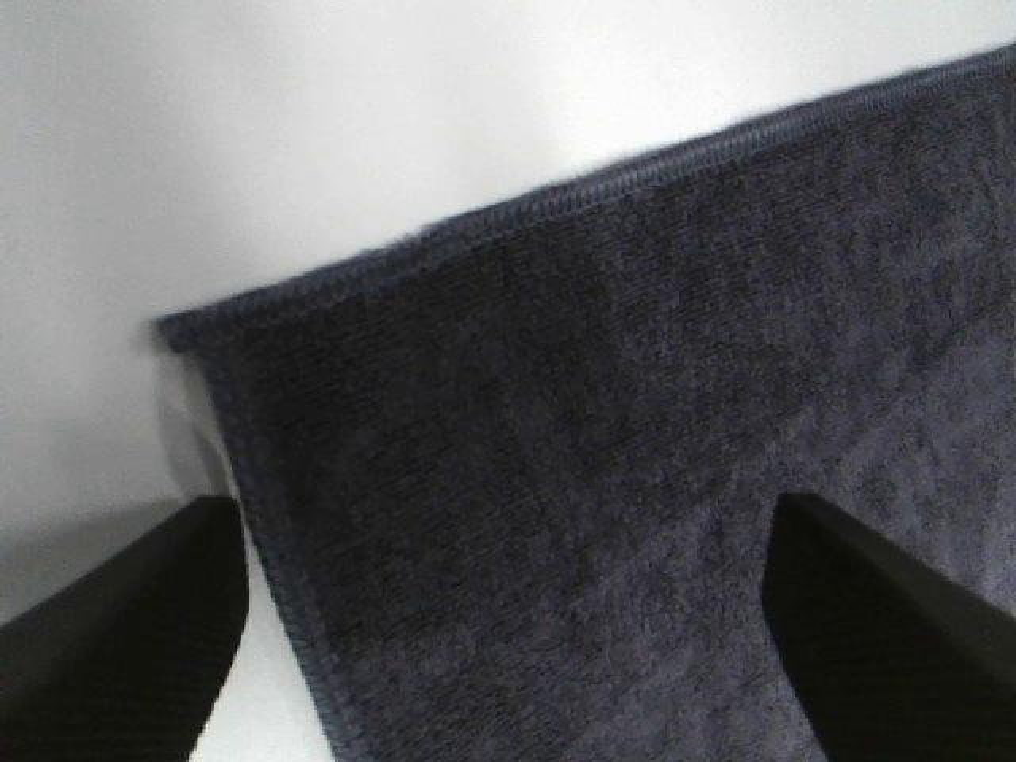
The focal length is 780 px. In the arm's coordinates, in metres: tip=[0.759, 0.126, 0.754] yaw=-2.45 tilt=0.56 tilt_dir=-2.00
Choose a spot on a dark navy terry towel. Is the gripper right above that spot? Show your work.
Dark navy terry towel: pixel (519, 427)
Where the gripper would land: (425, 498)
Offset right in the picture ≈ 0.020 m
Offset up in the picture ≈ 0.012 m
Picture right, in the arm's axes = (cos(yaw), sin(yaw)) = (cos(-2.45), sin(-2.45)) = (-0.770, -0.638)
Picture up, in the arm's axes = (-sin(yaw), cos(yaw)) = (0.638, -0.770)
Move = offset right × picture right + offset up × picture up = 0.020 × (-0.770, -0.638) + 0.012 × (0.638, -0.770) = (-0.008, -0.022) m
New position = tip + move = (0.759, 0.126) + (-0.008, -0.022) = (0.751, 0.104) m
Length of the move = √((-0.008)² + (-0.022)²) = 0.023 m
Lined up (within 0.02 m)? 0.023 ≥ 0.02, so no
